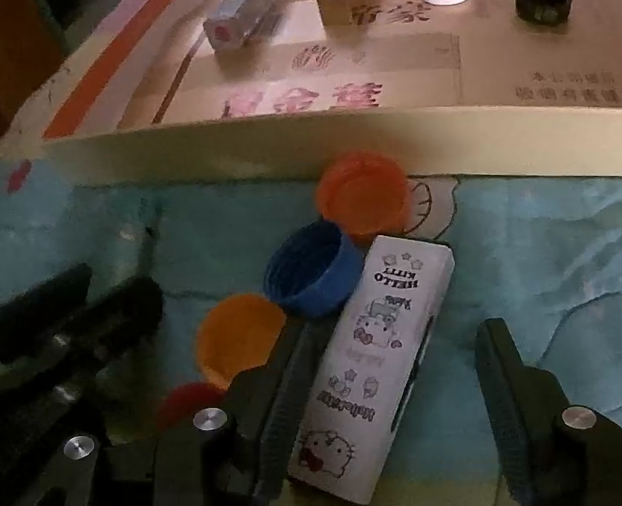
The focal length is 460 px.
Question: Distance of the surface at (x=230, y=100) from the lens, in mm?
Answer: about 211 millimeters

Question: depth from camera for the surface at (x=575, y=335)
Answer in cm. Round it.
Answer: about 11 centimeters

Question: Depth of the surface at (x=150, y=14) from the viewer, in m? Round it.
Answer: about 0.25 meters

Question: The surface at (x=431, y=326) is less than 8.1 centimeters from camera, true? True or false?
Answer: false

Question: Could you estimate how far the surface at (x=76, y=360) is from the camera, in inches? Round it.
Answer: about 4 inches

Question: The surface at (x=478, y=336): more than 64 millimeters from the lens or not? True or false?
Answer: true

